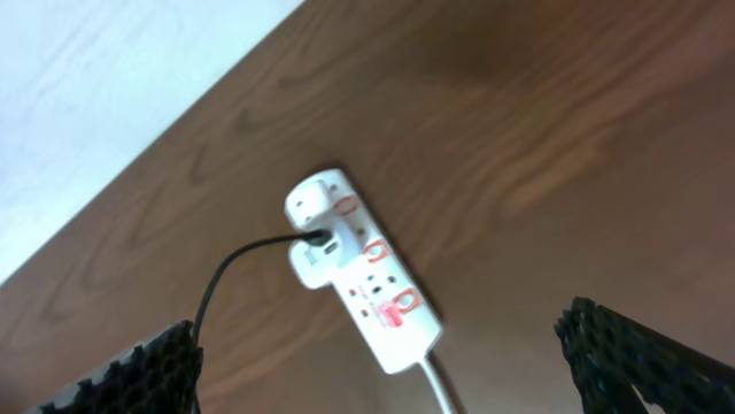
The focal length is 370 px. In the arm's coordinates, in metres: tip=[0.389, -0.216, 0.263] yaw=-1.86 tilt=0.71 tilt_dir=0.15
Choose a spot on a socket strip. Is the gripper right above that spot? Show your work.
Socket strip: at (369, 276)
Spot straight below the gripper: (465, 299)
Gap right in the picture ≈ -0.084 m
Gap up in the picture ≈ 0.021 m
Picture right, in the arm's axes = (cos(yaw), sin(yaw)) = (cos(-1.86), sin(-1.86)) = (-0.285, -0.958)
Picture up, in the arm's axes = (-sin(yaw), cos(yaw)) = (0.958, -0.285)
Move = gap right × picture right + gap up × picture up = -0.084 × (-0.285, -0.958) + 0.021 × (0.958, -0.285) = (0.044, 0.074) m
Goal = tip + move = (0.389, -0.216) + (0.044, 0.074) = (0.433, -0.142) m
Length of the move = √(0.044² + 0.074²) = 0.086 m
Lined up (within 0.02 m)? 0.086 ≥ 0.02, so no
